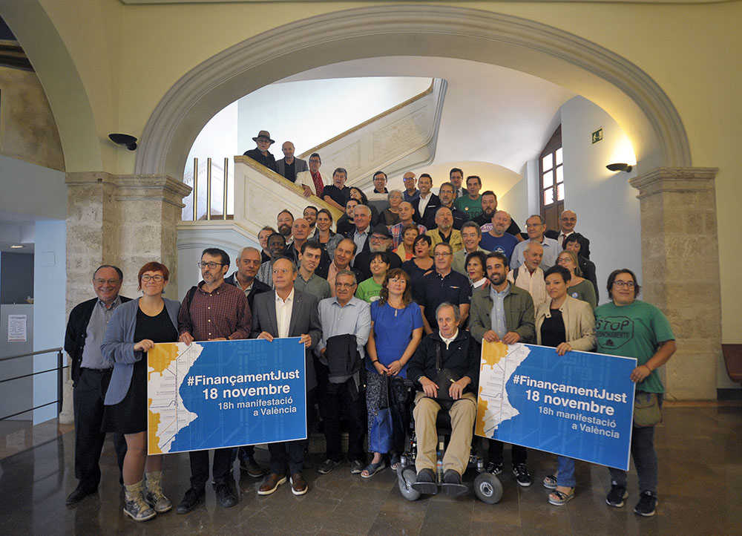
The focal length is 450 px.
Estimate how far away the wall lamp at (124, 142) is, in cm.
534.8
